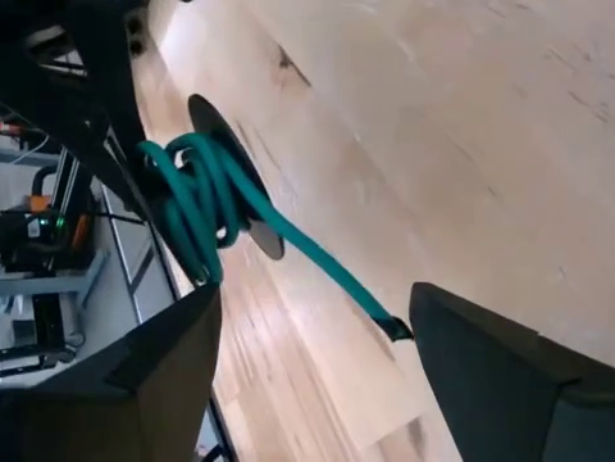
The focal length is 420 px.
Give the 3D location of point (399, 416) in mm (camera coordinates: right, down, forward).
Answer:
(36, 73, 166)

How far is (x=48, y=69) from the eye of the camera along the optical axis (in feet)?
0.47

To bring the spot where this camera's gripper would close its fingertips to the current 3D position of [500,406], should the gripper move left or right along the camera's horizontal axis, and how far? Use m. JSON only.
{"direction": "right", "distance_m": 0.030}

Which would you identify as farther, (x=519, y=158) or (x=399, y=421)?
(x=399, y=421)

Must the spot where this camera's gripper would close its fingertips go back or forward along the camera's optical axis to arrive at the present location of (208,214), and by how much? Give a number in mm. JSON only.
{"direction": "forward", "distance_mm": 33}

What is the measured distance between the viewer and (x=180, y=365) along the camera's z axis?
2.79 inches

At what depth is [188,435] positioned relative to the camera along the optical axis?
78 millimetres

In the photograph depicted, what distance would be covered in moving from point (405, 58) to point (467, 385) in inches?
5.05

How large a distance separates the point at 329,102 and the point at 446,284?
0.321 ft

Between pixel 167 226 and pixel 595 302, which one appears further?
pixel 167 226

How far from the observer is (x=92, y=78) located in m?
0.15

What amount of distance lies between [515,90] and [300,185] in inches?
4.07

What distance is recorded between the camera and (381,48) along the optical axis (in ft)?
0.57

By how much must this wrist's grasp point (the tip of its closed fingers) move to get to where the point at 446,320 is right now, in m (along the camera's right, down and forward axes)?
(0.026, 0.001, -0.021)

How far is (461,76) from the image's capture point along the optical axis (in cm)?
14.8

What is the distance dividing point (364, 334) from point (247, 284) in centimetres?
8.6

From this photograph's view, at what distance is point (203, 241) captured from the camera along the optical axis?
0.14 meters

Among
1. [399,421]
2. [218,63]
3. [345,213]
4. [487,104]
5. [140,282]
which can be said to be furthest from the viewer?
[140,282]

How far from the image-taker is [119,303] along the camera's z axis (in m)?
2.42

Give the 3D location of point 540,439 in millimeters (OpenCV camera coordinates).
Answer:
(35, 31, 64)

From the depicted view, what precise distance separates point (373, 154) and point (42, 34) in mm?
135

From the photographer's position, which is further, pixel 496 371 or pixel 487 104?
pixel 487 104

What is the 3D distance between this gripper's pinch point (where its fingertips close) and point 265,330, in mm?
127

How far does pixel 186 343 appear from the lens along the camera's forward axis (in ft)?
0.24

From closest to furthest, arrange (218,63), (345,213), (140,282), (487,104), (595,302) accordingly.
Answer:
(595,302)
(487,104)
(345,213)
(218,63)
(140,282)

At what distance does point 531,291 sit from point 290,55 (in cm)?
15.8

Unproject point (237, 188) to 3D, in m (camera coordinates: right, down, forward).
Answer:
(-0.025, -0.015, 0.144)
